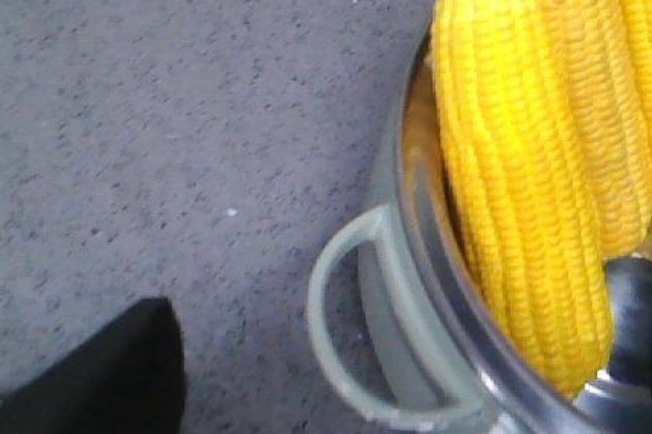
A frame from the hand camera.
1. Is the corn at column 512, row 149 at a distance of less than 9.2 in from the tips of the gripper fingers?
yes
